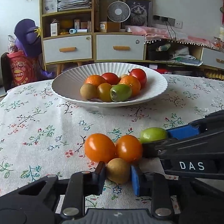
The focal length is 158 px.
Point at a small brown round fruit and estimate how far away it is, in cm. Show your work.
Pixel: (118, 170)
Endpoints: (118, 184), (118, 157)
Apparent span = 184 − 157 = 27 px
Actual span ≈ 2.5 cm
Distance = focal length × actual span ÷ apparent span = 158 × 2.5 ÷ 27 = 14.6 cm
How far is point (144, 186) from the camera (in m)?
0.10
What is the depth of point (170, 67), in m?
1.18
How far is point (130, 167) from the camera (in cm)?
14.3
